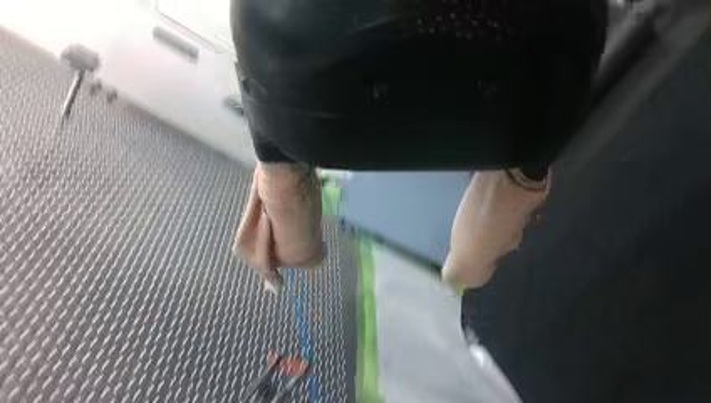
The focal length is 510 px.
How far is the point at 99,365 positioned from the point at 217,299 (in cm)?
18.9

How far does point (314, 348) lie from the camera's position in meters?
0.73

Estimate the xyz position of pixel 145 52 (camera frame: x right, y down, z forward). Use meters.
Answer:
(-0.552, -0.419, 1.305)

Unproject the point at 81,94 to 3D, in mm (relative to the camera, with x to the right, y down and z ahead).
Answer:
(-475, -208, 868)

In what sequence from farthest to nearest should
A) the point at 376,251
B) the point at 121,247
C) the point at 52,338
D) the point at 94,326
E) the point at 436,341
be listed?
the point at 376,251, the point at 436,341, the point at 121,247, the point at 94,326, the point at 52,338

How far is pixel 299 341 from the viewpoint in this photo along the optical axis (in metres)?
0.72

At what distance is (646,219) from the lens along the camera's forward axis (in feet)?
2.88

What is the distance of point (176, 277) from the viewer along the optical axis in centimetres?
67.6

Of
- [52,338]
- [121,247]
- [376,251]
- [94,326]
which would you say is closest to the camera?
[52,338]

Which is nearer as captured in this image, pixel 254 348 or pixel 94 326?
pixel 94 326

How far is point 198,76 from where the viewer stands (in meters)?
1.36

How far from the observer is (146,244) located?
691mm

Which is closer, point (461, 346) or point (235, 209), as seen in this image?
point (235, 209)

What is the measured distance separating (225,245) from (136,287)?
0.599 ft

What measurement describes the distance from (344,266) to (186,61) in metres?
0.76

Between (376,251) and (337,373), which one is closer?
(337,373)

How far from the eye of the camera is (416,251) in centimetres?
117.5

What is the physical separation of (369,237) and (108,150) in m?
0.55

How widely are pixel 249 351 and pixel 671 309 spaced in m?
0.66

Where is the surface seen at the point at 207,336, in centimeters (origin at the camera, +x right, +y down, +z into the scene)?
(-19.1, 14.7, 63.1)

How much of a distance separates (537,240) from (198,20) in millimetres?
1018

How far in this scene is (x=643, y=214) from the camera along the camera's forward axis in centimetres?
88.2

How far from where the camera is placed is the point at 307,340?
737 millimetres
